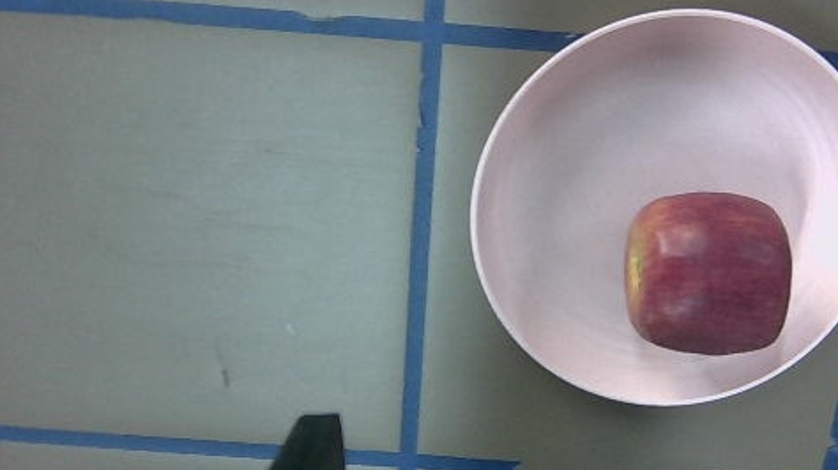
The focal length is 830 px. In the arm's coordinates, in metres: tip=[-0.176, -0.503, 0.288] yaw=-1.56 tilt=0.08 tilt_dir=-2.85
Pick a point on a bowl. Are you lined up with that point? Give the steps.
Bowl: pixel (670, 103)
Spot straight below the gripper: (552, 164)
Gap right in the picture ≈ 0.057 m
Gap up in the picture ≈ 0.028 m
Picture right, in the arm's axes = (cos(yaw), sin(yaw)) = (cos(-1.56), sin(-1.56)) = (0.011, -1.000)
Picture up, in the arm's axes = (-sin(yaw), cos(yaw)) = (1.000, 0.011)
Move = gap right × picture right + gap up × picture up = 0.057 × (0.011, -1.000) + 0.028 × (1.000, 0.011) = (0.029, -0.057) m
Goal = tip + move = (-0.176, -0.503) + (0.029, -0.057) = (-0.147, -0.560) m
Length of the move = √(0.029² + (-0.057)²) = 0.064 m
Lined up (within 0.02 m)? 0.064 ≥ 0.02, so no
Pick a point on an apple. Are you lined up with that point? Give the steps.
Apple: pixel (706, 253)
Spot straight below the gripper: (552, 164)
Gap right in the picture ≈ 0.063 m
Gap up in the picture ≈ -0.027 m
Picture right, in the arm's axes = (cos(yaw), sin(yaw)) = (cos(-1.56), sin(-1.56)) = (0.011, -1.000)
Picture up, in the arm's axes = (-sin(yaw), cos(yaw)) = (1.000, 0.011)
Move = gap right × picture right + gap up × picture up = 0.063 × (0.011, -1.000) + (-0.027) × (1.000, 0.011) = (-0.026, -0.063) m
Goal = tip + move = (-0.176, -0.503) + (-0.026, -0.063) = (-0.202, -0.566) m
Length of the move = √((-0.026)² + (-0.063)²) = 0.068 m
Lined up (within 0.02 m)? 0.068 ≥ 0.02, so no
